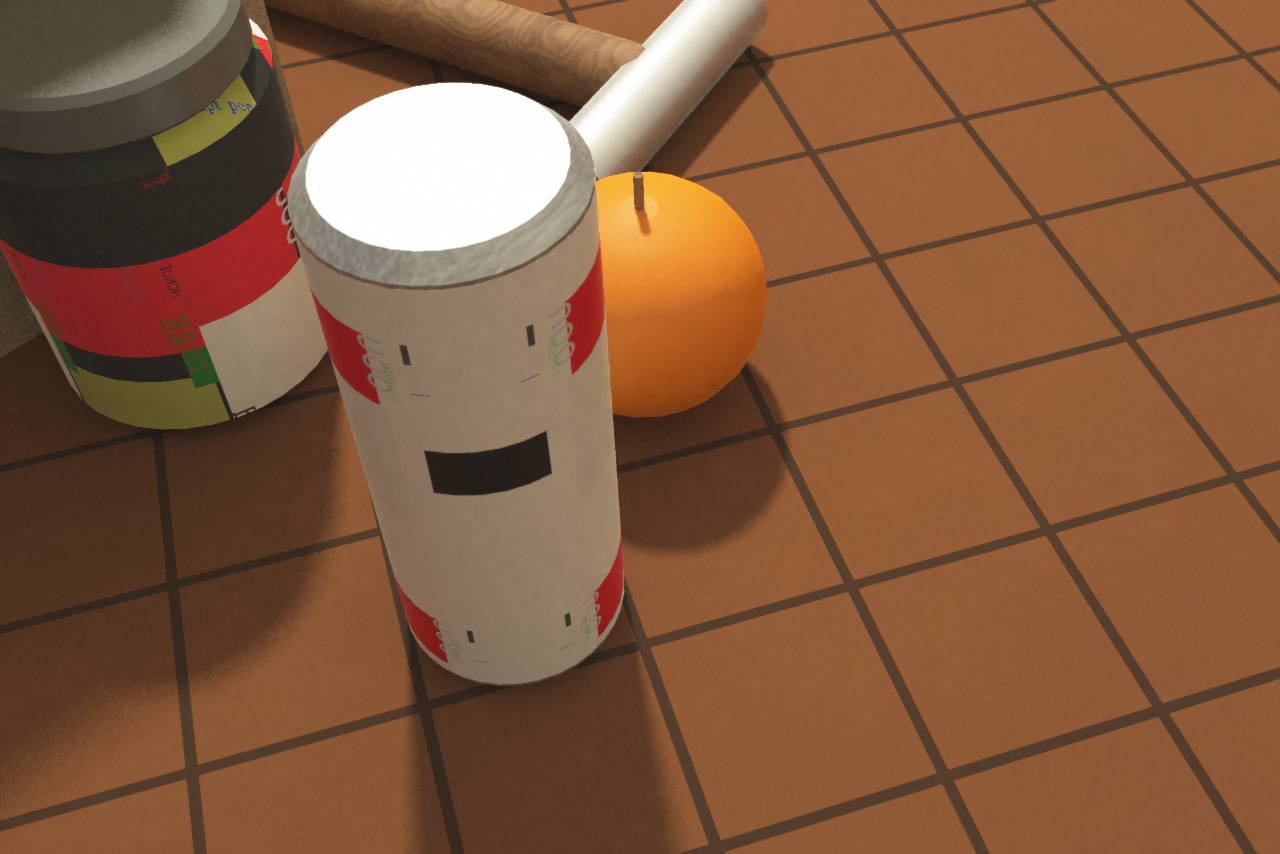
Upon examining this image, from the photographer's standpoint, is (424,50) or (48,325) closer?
(48,325)

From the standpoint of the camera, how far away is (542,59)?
1.477 ft

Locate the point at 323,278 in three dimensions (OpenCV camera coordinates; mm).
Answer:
(-53, -25, 230)

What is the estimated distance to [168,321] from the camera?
1.115ft

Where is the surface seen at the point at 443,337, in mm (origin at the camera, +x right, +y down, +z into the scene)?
(-33, -15, 230)

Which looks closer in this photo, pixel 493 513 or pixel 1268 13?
pixel 493 513

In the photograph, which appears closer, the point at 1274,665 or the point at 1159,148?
the point at 1274,665

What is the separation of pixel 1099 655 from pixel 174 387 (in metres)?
0.239

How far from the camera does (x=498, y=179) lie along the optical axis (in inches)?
9.13

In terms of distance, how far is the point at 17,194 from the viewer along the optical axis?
311mm

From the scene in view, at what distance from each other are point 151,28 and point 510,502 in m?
0.141

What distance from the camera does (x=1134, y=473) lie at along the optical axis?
0.356 m

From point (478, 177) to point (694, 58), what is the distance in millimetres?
228

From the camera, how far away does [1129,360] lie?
382 millimetres

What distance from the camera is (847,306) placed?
0.399 m

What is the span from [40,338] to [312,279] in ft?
0.667

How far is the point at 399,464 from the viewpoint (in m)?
0.261
